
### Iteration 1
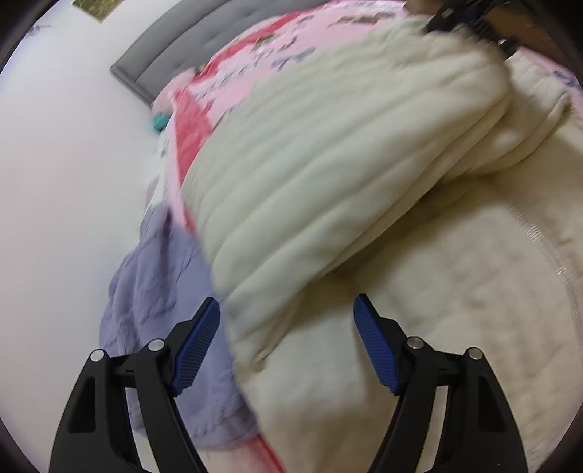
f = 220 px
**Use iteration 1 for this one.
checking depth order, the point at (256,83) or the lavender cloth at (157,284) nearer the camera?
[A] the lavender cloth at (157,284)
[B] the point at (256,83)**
[A]


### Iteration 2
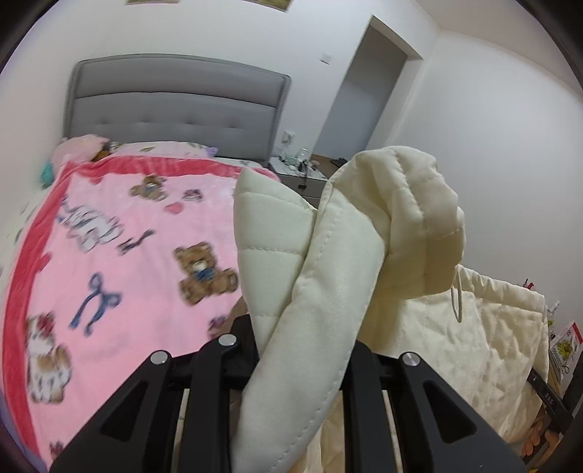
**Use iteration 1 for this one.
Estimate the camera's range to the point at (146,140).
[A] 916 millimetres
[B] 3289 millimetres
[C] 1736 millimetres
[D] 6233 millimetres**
[A]

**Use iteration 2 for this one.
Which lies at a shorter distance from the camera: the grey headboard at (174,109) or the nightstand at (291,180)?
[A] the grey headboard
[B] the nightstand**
[A]


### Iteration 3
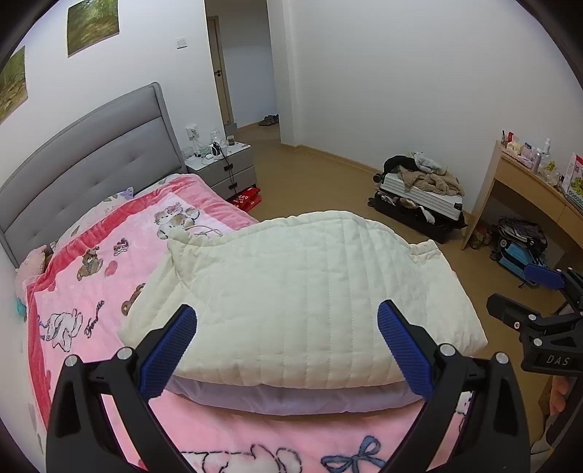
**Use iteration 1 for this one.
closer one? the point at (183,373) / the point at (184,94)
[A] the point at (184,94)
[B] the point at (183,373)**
[B]

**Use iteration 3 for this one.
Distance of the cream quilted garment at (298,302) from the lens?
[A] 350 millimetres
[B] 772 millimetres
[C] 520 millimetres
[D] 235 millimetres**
[D]

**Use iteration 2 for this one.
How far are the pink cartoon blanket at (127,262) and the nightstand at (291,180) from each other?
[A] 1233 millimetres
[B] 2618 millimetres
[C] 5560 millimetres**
[A]

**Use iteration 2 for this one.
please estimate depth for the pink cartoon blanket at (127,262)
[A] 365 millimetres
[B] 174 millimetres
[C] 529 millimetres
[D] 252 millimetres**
[C]

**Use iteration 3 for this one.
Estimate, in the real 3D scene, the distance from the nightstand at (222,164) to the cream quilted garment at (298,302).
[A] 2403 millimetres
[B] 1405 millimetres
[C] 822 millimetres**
[B]

